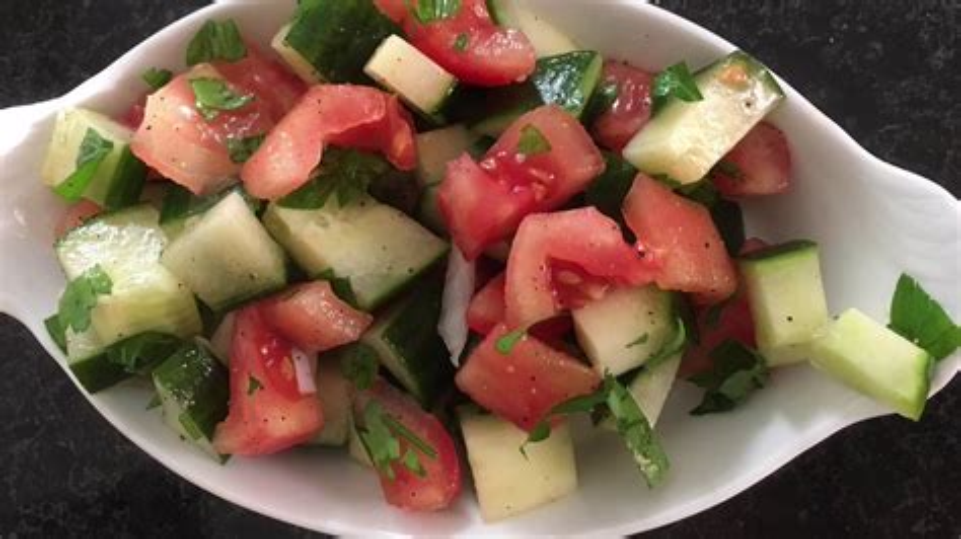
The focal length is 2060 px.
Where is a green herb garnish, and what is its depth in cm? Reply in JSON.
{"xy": [86, 165], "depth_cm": 37.0}
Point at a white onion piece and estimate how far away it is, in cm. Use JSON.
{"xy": [457, 304], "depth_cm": 37.4}
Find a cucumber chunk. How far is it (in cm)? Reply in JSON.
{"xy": [357, 246], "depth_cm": 37.0}
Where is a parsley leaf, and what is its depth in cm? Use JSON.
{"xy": [339, 179], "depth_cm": 37.2}
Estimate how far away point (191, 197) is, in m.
0.376
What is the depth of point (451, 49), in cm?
37.0
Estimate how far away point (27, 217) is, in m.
0.381
